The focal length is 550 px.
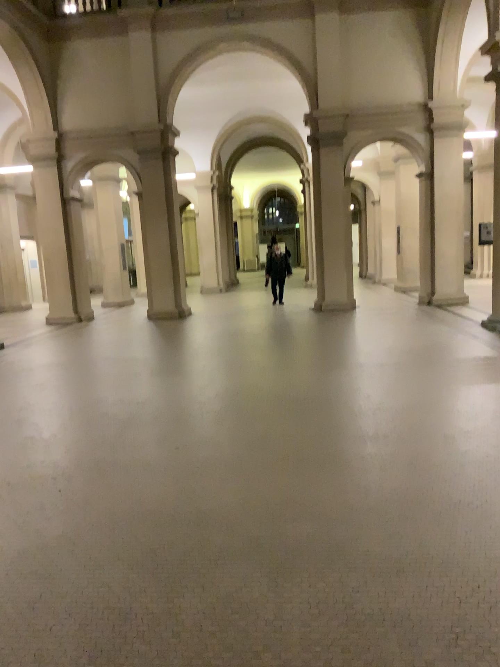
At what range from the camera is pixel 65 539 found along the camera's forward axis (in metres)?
3.21

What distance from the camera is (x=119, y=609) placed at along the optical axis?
8.30 ft

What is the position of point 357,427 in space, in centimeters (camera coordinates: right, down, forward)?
(93, 87, 478)

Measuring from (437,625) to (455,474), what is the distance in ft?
5.13

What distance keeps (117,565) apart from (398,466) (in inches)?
80.9

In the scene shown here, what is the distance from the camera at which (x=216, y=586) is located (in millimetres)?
2680

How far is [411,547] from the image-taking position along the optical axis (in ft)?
9.59

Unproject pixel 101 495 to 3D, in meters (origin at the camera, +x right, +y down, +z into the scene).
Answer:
(-1.00, 1.14, 3.76)

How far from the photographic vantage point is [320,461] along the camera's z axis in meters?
4.14

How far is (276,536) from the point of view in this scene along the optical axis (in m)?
3.09

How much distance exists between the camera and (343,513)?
3305 mm

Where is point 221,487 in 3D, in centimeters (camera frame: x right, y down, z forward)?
(-19, 110, 377)

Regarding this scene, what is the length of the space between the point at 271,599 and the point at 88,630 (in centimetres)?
81

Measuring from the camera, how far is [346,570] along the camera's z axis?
2.75 m

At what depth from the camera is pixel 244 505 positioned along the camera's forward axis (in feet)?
11.4
